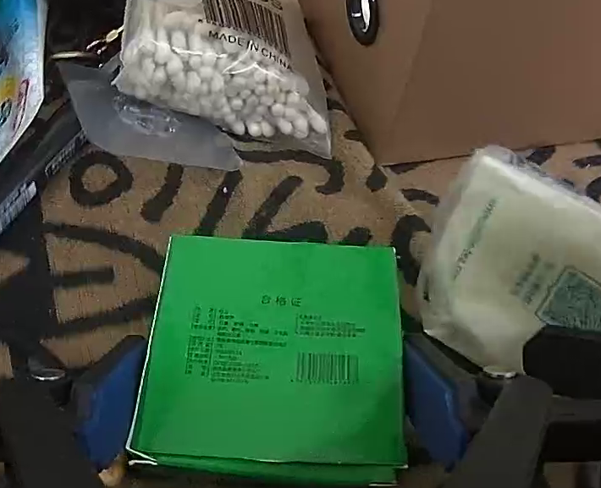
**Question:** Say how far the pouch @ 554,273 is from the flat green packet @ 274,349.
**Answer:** 0.070 m

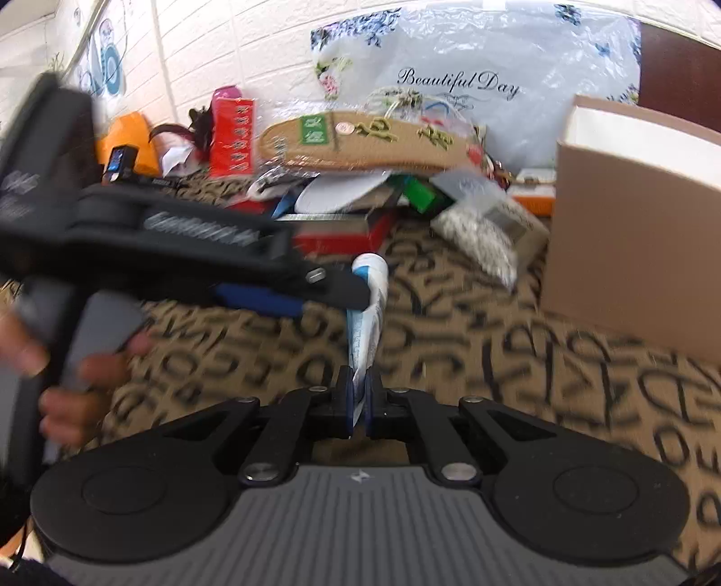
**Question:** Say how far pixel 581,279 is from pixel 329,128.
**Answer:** 0.234 m

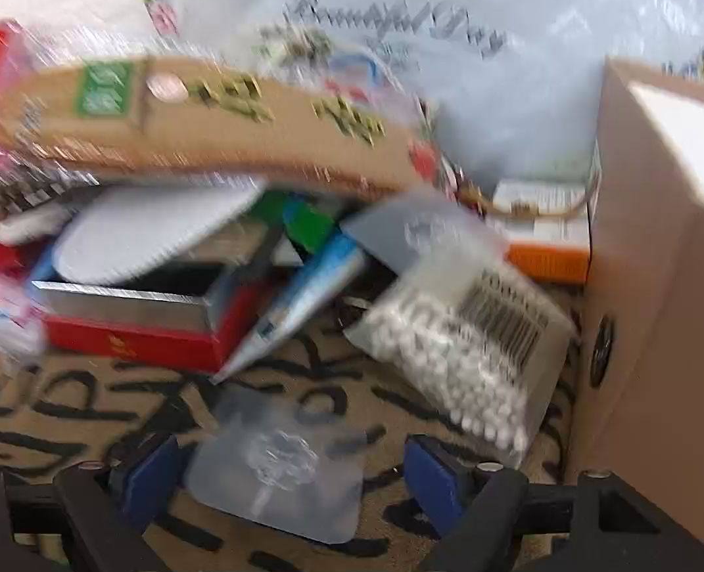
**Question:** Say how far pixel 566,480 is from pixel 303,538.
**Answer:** 0.093 m

